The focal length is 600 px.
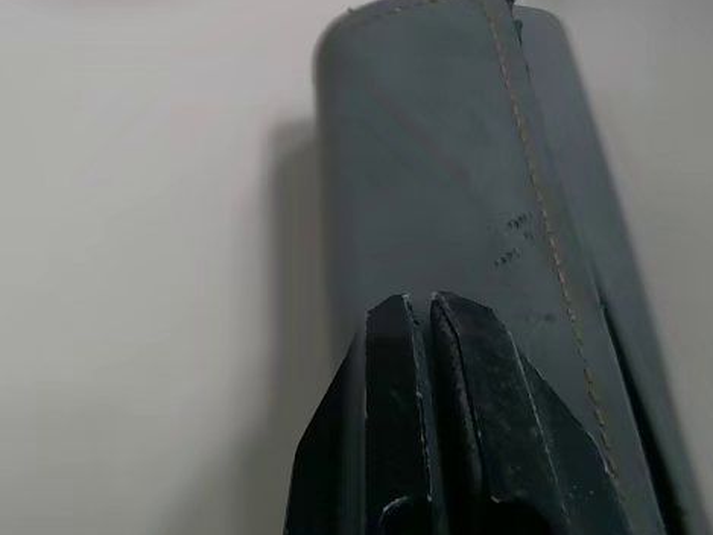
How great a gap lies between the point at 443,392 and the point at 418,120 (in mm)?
61

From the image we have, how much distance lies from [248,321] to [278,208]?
0.100 ft

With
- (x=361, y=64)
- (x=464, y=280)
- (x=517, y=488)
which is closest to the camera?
(x=517, y=488)

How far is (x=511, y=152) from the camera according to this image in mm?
107

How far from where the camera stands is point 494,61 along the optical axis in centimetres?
11.6

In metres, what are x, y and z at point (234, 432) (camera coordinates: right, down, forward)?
(-0.026, 0.035, 0.129)

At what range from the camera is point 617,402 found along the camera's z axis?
3.39 inches

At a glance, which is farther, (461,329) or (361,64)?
(361,64)

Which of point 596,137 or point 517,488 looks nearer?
point 517,488

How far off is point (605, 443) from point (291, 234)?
0.09 metres

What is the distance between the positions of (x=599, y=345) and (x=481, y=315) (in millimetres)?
22

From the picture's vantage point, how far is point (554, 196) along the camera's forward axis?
102 millimetres

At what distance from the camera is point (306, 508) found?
6.0 centimetres

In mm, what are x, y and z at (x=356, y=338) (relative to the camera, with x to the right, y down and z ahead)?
(0, 9, 80)

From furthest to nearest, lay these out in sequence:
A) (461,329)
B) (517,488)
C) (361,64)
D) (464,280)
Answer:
(361,64) > (464,280) > (461,329) > (517,488)

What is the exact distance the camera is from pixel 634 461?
82 millimetres

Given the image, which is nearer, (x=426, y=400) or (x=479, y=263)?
(x=426, y=400)

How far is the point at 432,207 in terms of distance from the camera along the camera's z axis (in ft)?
0.35

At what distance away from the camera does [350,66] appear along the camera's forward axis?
0.415ft

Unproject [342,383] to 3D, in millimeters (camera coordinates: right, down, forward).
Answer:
(-2, 14, 73)

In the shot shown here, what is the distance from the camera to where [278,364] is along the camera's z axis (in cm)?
13.5

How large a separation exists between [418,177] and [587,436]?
0.197 ft
